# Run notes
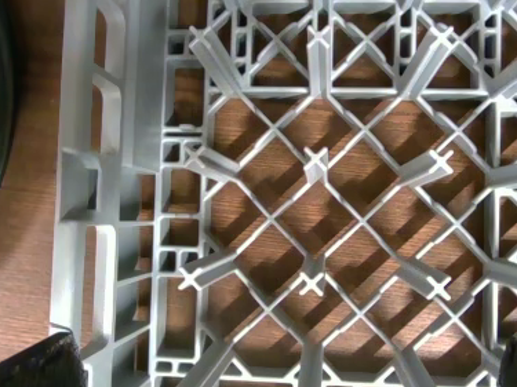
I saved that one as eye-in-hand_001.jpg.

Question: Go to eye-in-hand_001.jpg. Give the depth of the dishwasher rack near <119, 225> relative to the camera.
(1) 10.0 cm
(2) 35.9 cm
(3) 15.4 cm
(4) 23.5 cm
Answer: 4

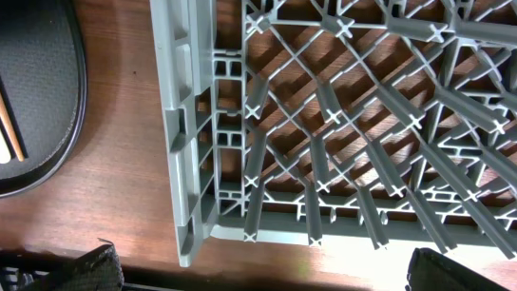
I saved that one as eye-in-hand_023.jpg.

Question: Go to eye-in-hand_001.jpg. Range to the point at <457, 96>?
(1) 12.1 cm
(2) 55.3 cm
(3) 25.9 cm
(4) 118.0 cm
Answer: 3

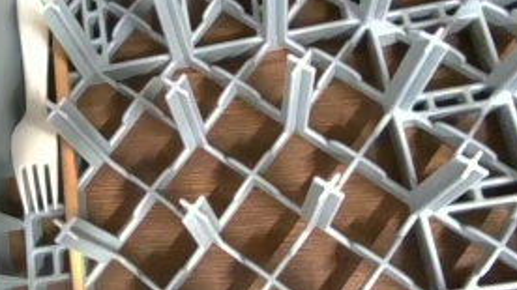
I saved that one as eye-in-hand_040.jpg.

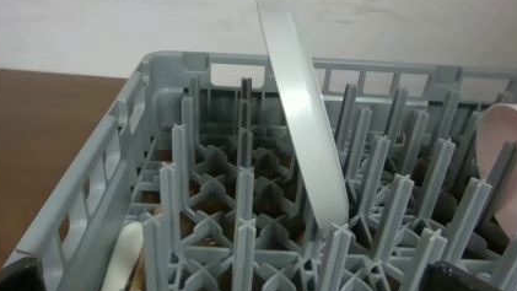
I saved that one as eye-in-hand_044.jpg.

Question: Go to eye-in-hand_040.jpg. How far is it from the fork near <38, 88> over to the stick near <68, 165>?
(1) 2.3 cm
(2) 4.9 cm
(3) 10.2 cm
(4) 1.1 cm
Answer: 2

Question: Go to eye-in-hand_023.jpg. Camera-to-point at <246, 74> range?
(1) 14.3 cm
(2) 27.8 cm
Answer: 2

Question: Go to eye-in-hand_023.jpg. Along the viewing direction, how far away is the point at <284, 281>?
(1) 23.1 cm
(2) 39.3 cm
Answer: 2

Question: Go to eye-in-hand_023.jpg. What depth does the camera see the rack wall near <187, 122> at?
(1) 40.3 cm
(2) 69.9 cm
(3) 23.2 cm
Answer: 3

